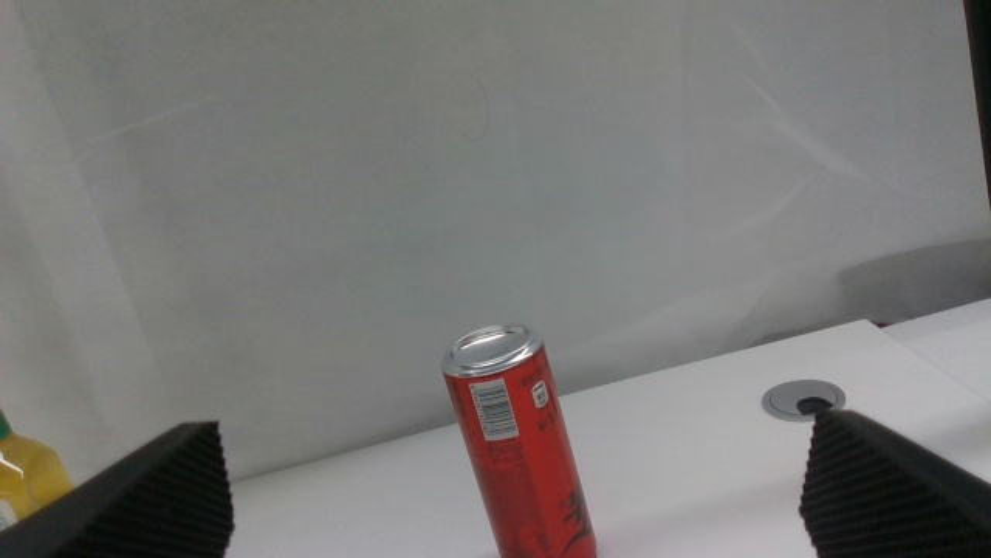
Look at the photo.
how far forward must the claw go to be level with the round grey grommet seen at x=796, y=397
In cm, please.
approx. 34.7 centimetres
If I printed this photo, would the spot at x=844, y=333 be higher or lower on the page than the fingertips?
higher
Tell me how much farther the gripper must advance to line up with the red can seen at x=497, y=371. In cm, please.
approx. 20.0 centimetres
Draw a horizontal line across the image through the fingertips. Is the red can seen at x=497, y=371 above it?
yes
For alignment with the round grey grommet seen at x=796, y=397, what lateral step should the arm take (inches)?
8.3 inches right
